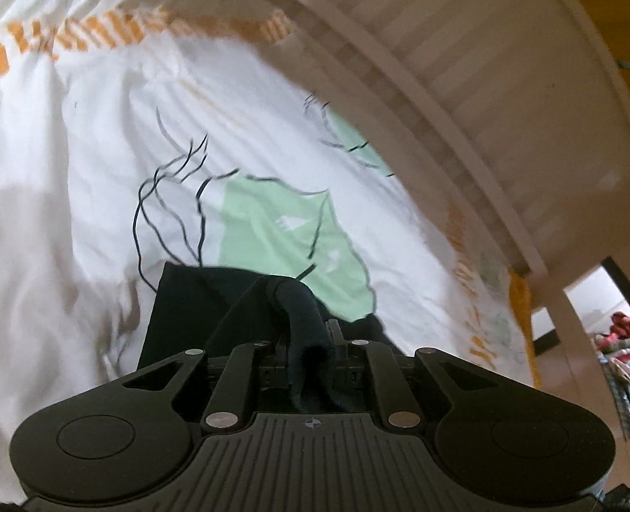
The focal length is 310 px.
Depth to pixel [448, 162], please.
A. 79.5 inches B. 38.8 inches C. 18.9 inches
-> B
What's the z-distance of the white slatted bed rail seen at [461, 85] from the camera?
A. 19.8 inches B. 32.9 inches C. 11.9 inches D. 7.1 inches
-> B
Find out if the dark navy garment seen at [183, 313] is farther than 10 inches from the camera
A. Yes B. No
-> B
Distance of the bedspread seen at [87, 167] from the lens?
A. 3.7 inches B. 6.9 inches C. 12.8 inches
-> B
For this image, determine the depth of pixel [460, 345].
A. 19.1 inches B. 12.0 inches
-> A
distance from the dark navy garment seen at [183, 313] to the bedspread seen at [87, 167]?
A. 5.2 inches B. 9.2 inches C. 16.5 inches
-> A
